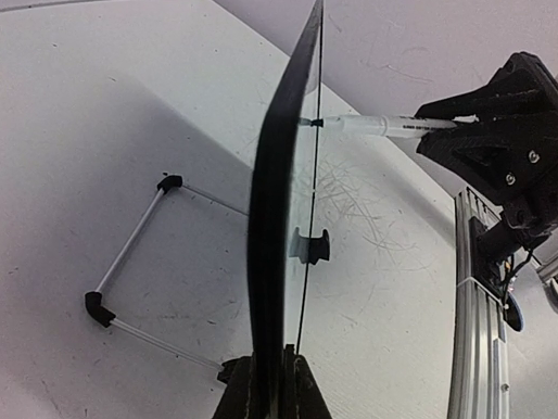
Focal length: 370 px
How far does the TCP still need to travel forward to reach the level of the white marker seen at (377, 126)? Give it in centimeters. roughly 9.5 centimeters
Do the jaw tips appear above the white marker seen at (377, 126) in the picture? no
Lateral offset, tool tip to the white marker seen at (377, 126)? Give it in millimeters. right by 46 millimeters
